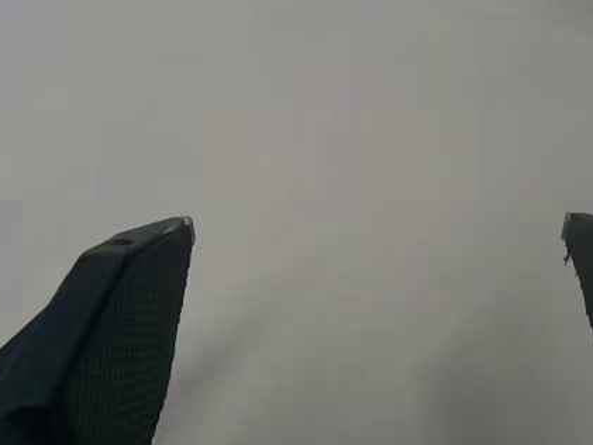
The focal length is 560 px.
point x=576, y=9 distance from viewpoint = 27.4 centimeters.
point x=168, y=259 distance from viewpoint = 9.3 centimeters.
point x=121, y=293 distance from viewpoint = 7.3 centimeters.
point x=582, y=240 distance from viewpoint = 9.3 centimeters.
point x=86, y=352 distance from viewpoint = 6.5 centimeters.
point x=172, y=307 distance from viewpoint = 9.4 centimeters.
